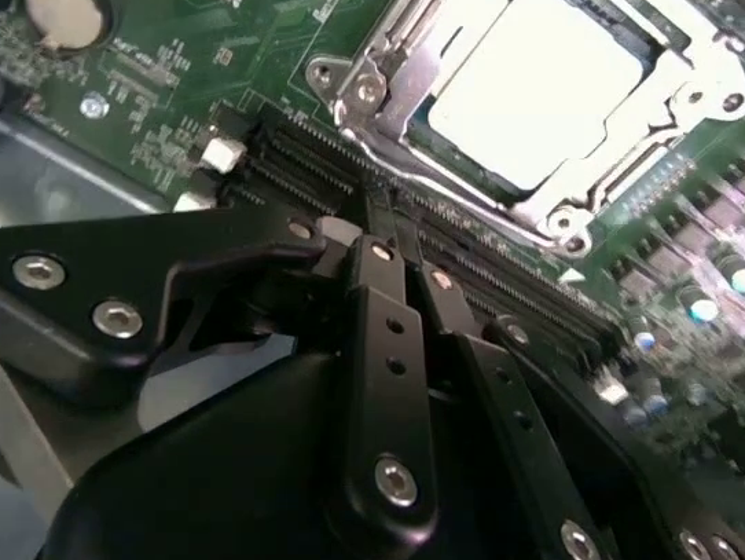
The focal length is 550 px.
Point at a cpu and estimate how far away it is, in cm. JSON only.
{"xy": [536, 81], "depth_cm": 13.8}
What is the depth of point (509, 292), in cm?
18.1
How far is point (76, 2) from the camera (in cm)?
14.0
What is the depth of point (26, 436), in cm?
6.5
